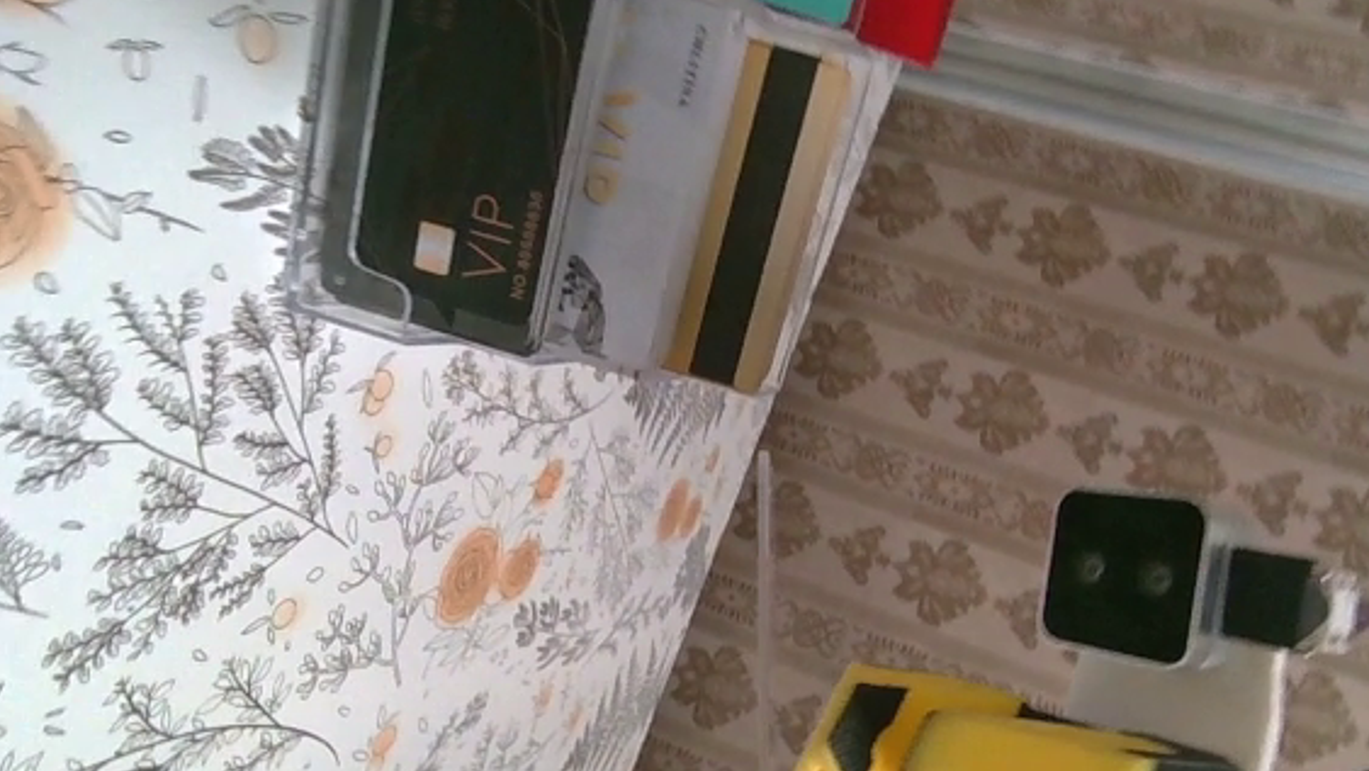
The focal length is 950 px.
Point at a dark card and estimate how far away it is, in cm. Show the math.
Location: (487, 20)
Edge pixels: (379, 104), (565, 138)
Size in pixels = √((565 - 379)² + (138 - 104)²) = 189 px
Physical size ≈ 4.3 cm
Depth = focal length × physical size / size in pixels = 950 × 4.3 / 189 = 21.6 cm
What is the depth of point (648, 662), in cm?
62.8
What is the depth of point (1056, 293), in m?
0.741
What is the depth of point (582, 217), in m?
0.232
